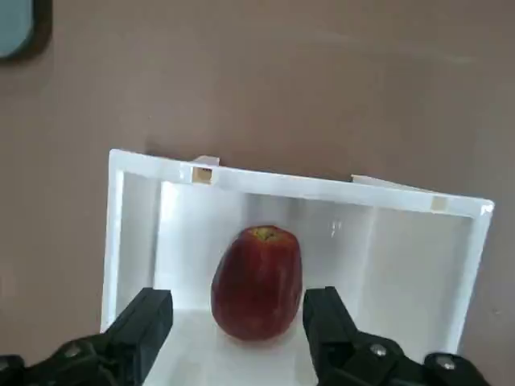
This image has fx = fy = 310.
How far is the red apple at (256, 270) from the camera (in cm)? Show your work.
Real size: about 8.5 cm
Edge pixels: (256, 227), (256, 340)
Size in the image = 340 - 227 = 113 px
Depth = focal length * real size / size in the image = 310 * 8.5 / 113 = 23.3 cm
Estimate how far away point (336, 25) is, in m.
0.260
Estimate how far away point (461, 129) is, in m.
0.287
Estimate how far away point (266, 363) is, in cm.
23.1
